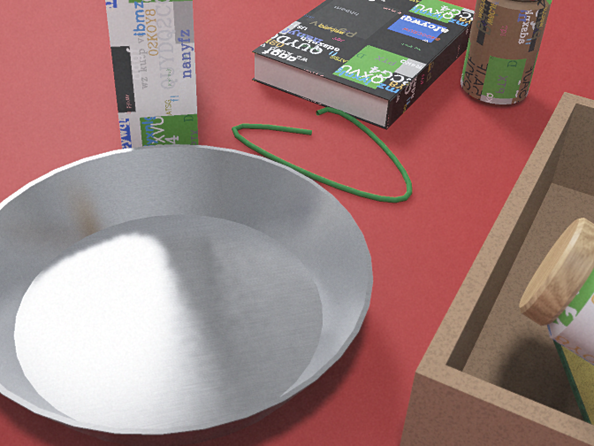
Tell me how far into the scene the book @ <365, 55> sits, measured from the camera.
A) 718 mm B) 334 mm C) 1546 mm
A
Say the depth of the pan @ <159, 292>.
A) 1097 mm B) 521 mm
B
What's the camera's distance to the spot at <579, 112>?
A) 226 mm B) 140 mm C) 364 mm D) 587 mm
D
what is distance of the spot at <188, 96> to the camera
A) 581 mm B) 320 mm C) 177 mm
A
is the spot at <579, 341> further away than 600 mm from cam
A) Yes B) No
B
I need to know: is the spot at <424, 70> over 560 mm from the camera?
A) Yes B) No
A
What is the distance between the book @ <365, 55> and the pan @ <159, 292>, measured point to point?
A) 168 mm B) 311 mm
B
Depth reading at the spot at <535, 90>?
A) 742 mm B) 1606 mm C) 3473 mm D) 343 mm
A
